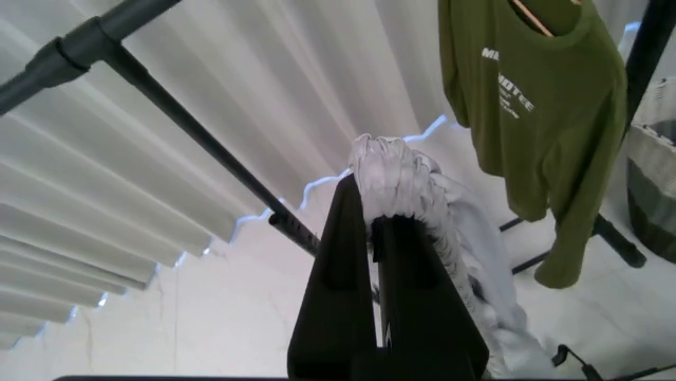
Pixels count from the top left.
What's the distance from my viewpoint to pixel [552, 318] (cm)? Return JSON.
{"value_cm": 101.2}
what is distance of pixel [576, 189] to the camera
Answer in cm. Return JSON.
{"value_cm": 48.4}
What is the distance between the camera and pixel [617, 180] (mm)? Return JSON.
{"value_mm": 1102}
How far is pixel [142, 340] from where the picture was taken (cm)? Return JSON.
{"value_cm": 158.0}
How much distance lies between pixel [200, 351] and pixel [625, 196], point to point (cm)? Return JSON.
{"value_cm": 167.8}
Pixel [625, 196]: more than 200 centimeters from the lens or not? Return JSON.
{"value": false}
